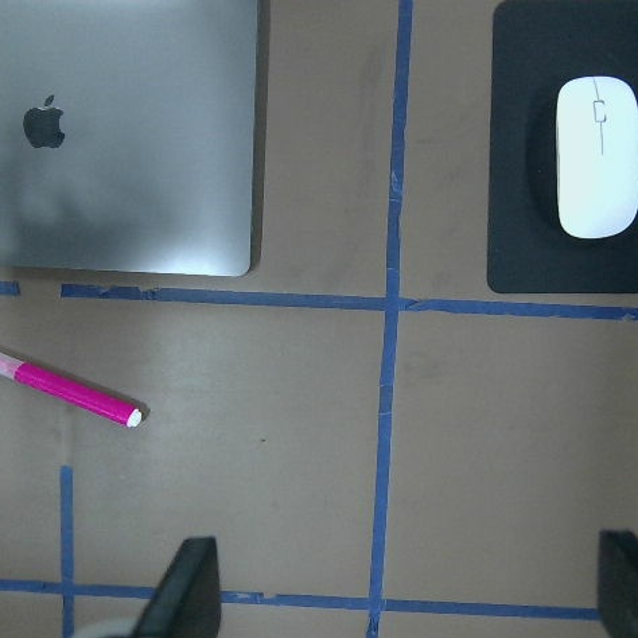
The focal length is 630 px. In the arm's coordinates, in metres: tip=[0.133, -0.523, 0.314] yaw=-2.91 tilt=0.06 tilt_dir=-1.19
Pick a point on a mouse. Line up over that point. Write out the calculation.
Mouse: at (599, 156)
Where the gripper would land: (379, 379)
Gap right in the image ≈ 0.154 m
Gap up in the image ≈ 0.157 m
Image right, in the arm's axes = (cos(yaw), sin(yaw)) = (cos(-2.91), sin(-2.91)) = (-0.973, -0.230)
Image up, in the arm's axes = (-sin(yaw), cos(yaw)) = (0.230, -0.973)
Move = gap right × image right + gap up × image up = 0.154 × (-0.973, -0.230) + 0.157 × (0.230, -0.973) = (-0.114, -0.188) m
New position = tip + move = (0.133, -0.523) + (-0.114, -0.188) = (0.019, -0.711) m
Length of the move = √((-0.114)² + (-0.188)²) = 0.220 m
Lined up before the move (within 0.02 m)? 0.220 ≥ 0.02, so no
